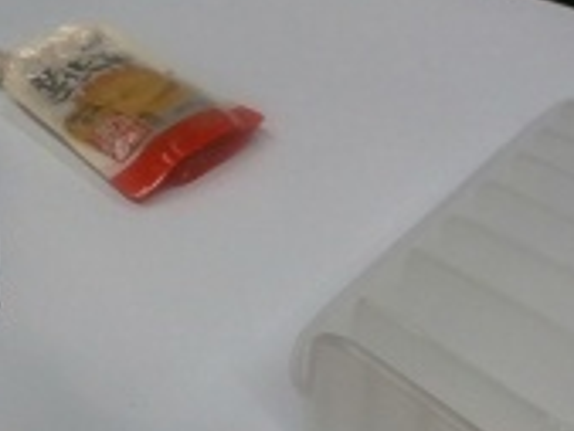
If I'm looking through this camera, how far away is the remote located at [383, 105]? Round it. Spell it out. Can't see any remote
pouch visible? True or false? True
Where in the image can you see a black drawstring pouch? No black drawstring pouch visible
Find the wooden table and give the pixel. Not in this picture
